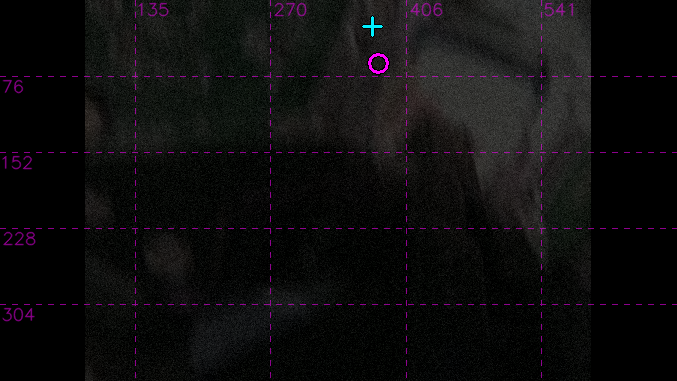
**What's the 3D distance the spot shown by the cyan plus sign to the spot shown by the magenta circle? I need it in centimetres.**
Approx. 1.1 cm.

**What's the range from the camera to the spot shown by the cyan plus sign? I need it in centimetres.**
Approx. 16.4 cm.

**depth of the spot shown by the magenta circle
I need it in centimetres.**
Approx. 16.6 cm.

